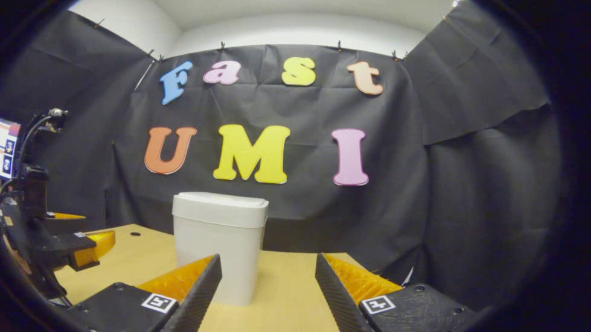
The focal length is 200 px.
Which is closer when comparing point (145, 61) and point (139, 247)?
point (139, 247)

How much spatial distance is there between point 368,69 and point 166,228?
4.983 feet

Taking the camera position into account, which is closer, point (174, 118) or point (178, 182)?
point (178, 182)

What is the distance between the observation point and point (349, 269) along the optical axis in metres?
0.117

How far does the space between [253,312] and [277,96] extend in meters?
1.052

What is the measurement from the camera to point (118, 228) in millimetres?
613

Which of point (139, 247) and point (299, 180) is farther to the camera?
point (299, 180)

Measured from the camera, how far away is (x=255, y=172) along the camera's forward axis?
88.1 cm

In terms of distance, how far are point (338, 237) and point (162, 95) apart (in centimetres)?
139.5

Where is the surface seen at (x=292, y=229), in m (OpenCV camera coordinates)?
(-0.009, 0.325, 0.834)

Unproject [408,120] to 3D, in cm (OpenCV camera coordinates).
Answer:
(61.3, -27.7, 88.4)

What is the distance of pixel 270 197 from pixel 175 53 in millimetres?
1544

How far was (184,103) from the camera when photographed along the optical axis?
949 mm

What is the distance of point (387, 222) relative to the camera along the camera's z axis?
0.823 metres

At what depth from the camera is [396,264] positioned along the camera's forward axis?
2.518ft

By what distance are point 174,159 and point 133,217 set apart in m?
0.484

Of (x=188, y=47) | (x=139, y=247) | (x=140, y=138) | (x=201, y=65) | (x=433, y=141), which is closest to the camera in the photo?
(x=139, y=247)

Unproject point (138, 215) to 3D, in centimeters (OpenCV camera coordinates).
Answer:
(-87.1, 30.9, 78.5)

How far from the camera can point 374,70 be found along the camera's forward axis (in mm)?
970

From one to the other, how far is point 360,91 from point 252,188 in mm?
819

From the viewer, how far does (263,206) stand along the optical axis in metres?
0.369

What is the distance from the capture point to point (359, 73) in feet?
3.190

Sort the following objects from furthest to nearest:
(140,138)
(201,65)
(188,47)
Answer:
(188,47) → (201,65) → (140,138)
